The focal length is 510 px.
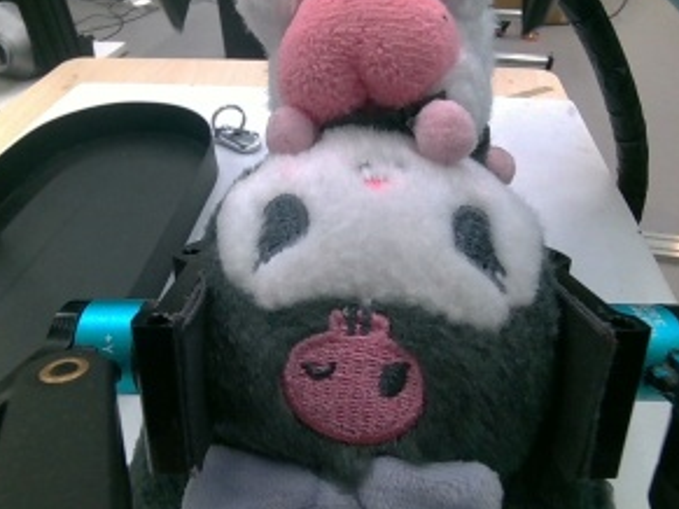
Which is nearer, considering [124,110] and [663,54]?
[124,110]

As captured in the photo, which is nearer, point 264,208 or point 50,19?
point 264,208

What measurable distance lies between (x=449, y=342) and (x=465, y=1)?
2.06 inches

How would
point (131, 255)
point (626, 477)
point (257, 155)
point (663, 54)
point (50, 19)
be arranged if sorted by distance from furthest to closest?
point (663, 54) → point (50, 19) → point (257, 155) → point (131, 255) → point (626, 477)

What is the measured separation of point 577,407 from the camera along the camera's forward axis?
0.069m

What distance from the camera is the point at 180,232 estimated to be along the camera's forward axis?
32.5 cm

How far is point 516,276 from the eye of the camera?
0.215 ft

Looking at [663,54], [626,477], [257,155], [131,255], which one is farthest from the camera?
[663,54]

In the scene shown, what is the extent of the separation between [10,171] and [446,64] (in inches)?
15.67

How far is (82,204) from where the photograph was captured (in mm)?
366

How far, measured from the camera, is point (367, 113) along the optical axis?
0.074 metres

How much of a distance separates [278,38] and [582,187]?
1.194 ft

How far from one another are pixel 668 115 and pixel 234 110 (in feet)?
5.394

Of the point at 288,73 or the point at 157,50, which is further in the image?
the point at 157,50

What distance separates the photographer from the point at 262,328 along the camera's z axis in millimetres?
65

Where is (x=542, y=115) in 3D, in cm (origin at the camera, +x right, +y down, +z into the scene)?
(18.6, -12.8, 47.4)

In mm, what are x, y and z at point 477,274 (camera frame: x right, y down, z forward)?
(17, 2, 64)

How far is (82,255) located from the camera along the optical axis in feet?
1.068

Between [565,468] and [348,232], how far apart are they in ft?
0.149

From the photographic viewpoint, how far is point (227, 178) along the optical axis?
1.292 ft

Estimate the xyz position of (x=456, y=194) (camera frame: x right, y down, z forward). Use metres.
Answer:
(0.015, -0.008, 0.068)

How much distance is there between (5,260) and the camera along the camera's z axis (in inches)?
12.67
